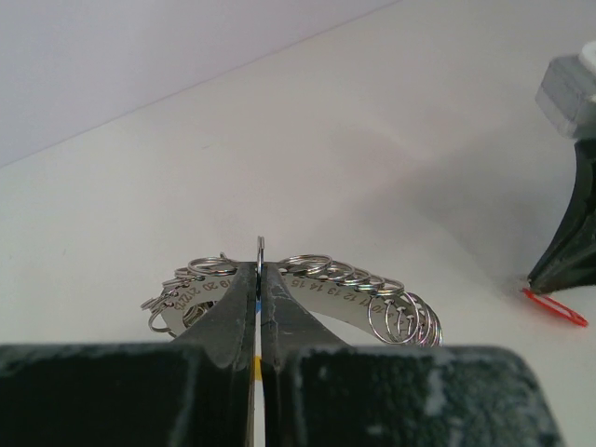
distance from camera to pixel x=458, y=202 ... 42 cm.
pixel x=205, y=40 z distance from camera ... 62 cm.
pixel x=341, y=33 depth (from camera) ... 70 cm.
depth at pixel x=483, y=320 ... 33 cm.
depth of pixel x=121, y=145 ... 56 cm.
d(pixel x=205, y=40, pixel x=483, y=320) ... 55 cm.
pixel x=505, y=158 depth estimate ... 45 cm.
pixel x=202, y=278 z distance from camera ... 16 cm.
